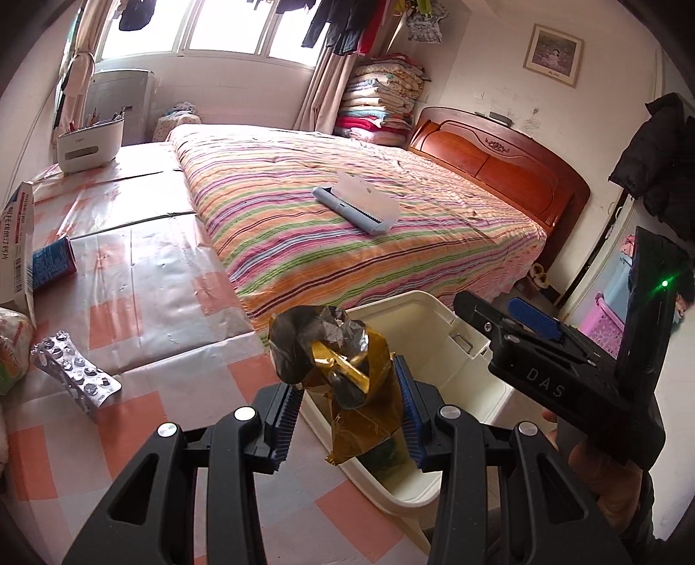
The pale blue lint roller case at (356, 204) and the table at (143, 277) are 35.5 cm apart.
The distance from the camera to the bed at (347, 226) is 40.8 cm.
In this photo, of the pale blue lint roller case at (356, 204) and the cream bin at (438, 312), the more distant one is the pale blue lint roller case.
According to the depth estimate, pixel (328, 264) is 32.2 cm from the camera.
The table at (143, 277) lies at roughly 21.2 cm from the camera.
